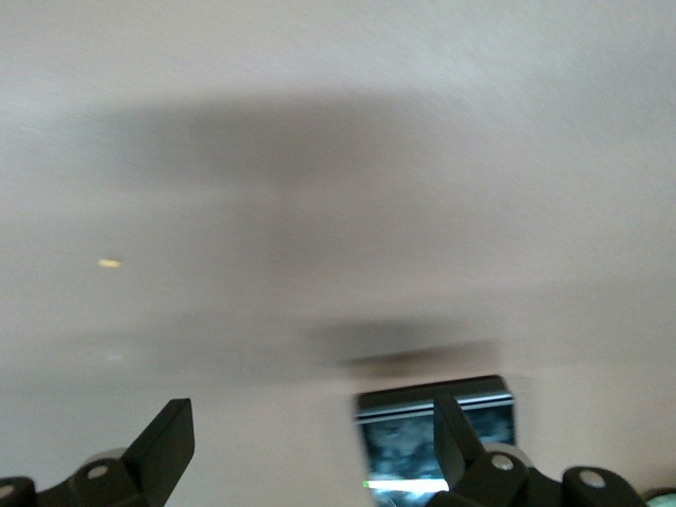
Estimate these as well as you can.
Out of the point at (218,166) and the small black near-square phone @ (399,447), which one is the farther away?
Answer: Probably the small black near-square phone @ (399,447).
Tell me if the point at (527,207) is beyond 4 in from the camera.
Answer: Yes.
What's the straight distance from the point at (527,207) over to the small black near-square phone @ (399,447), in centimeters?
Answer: About 12.3 cm, straight-line.
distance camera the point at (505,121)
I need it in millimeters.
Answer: 152 mm, roughly.
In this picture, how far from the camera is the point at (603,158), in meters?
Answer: I'd estimate 0.155 m.
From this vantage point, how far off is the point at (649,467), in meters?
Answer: 0.204 m from the camera.
